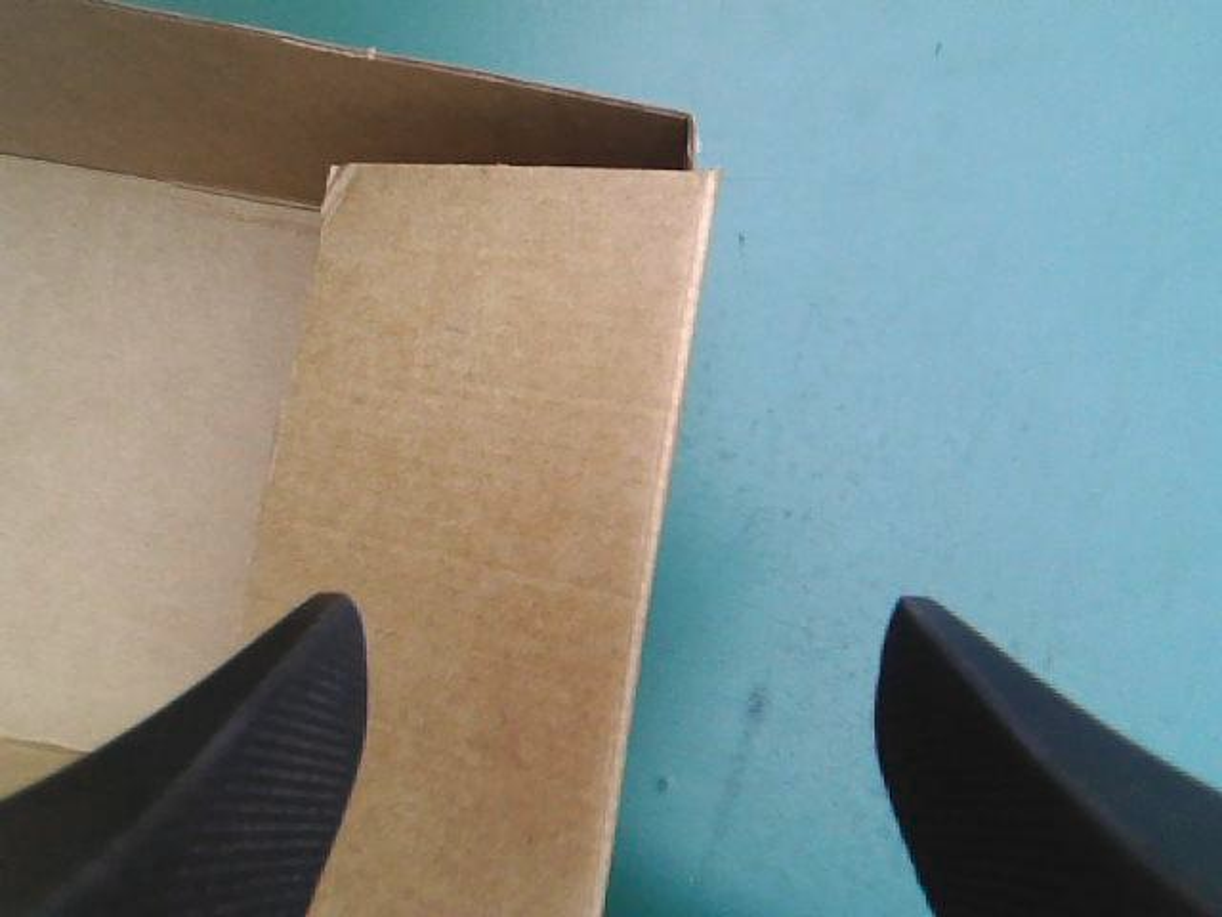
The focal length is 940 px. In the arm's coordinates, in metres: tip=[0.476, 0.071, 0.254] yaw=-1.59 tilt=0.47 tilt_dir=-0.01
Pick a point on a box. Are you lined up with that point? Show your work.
Box: pixel (405, 344)
Going straight down, the gripper lands at: (615, 611)
Offset right in the picture ≈ -0.048 m
Offset up in the picture ≈ 0.056 m
Picture right, in the arm's axes = (cos(yaw), sin(yaw)) = (cos(-1.59), sin(-1.59)) = (-0.019, -1.000)
Picture up, in the arm's axes = (-sin(yaw), cos(yaw)) = (1.000, -0.019)
Move = offset right × picture right + offset up × picture up = -0.048 × (-0.019, -1.000) + 0.056 × (1.000, -0.019) = (0.057, 0.047) m
Goal = tip + move = (0.476, 0.071) + (0.057, 0.047) = (0.533, 0.118) m
Length of the move = √(0.057² + 0.047²) = 0.074 m
Lined up (within 0.02 m)? 0.074 ≥ 0.02, so no
